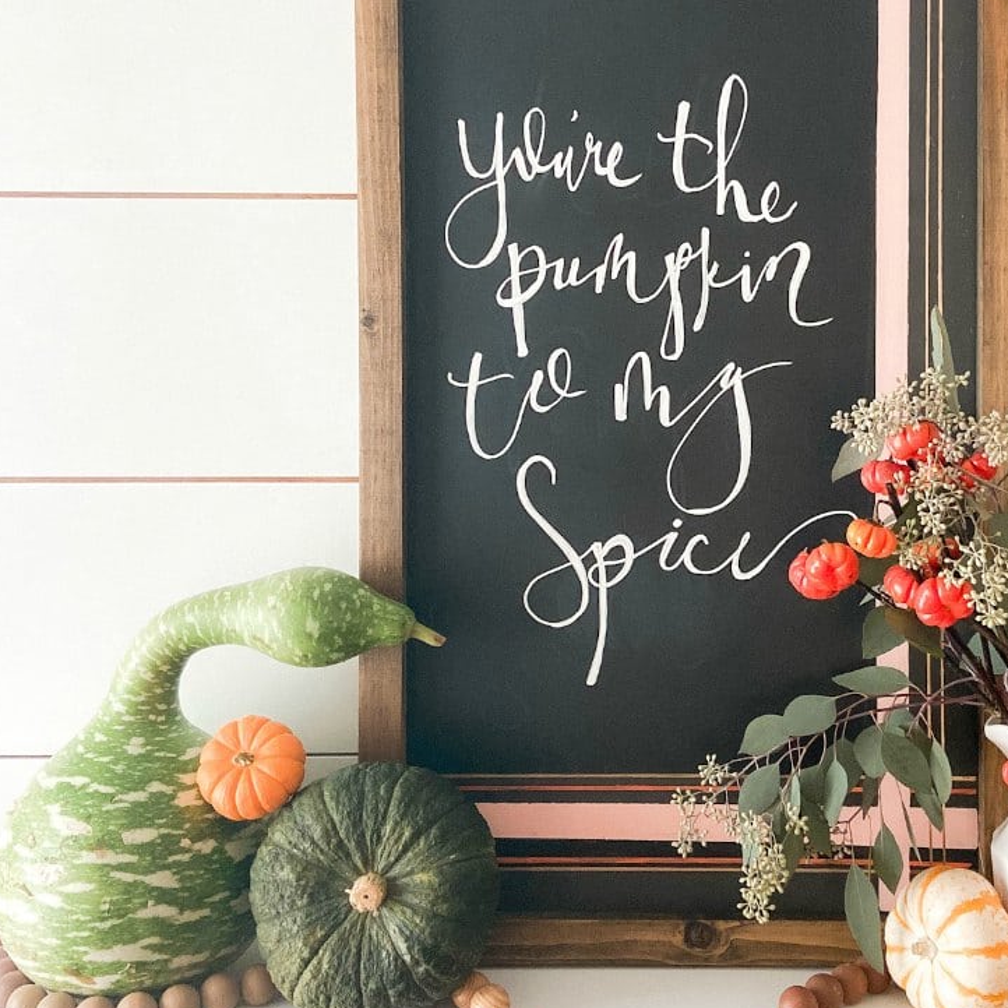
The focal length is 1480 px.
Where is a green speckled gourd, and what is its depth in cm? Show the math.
Pixel: (144, 809)
Opposite edges: (39, 983), (314, 566)
Apparent size = √((314 − 39)² + (983 − 566)²) = 500 px
True size ≈ 29.7 cm
Depth = focal length × true size / apparent size = 1480 × 29.7 / 500 = 87.9 cm
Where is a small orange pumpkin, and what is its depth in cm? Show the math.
Pixel: (250, 767)
Opposite edges: (205, 799), (298, 737)
Apparent size = √((298 − 205)² + (799 − 737)²) = 112 px
True size ≈ 6.7 cm
Depth = focal length × true size / apparent size = 1480 × 6.7 / 112 = 88.5 cm
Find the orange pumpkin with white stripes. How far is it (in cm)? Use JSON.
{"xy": [954, 948], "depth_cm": 84.9}
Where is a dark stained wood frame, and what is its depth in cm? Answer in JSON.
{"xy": [380, 162], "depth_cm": 93.8}
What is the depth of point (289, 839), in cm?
86.7
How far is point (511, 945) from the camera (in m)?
0.951
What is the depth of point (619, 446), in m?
0.956
